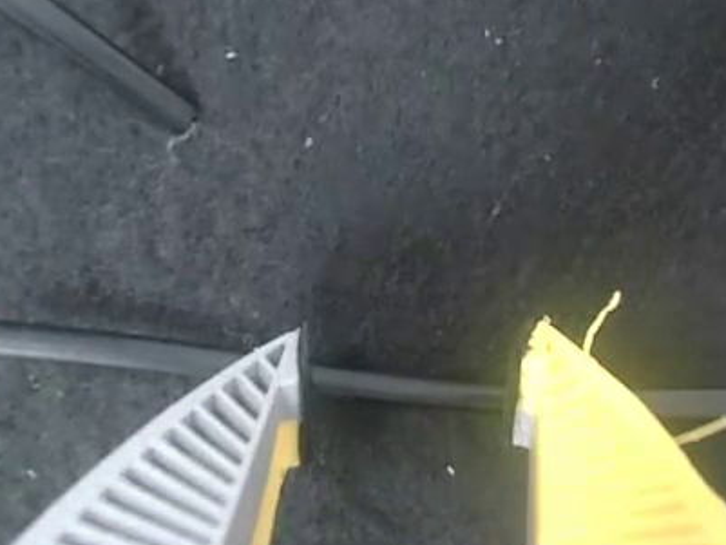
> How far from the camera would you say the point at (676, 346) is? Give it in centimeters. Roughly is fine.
14 centimeters.
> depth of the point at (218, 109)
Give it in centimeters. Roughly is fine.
About 13 centimeters from the camera.
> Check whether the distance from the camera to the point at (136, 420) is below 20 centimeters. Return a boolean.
true
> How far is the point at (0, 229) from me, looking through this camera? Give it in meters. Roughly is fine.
Estimated at 0.13 meters.
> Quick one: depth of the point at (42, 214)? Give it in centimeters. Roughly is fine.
13 centimeters from the camera.
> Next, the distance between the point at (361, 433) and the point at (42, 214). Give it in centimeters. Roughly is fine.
It comes to 6 centimeters.
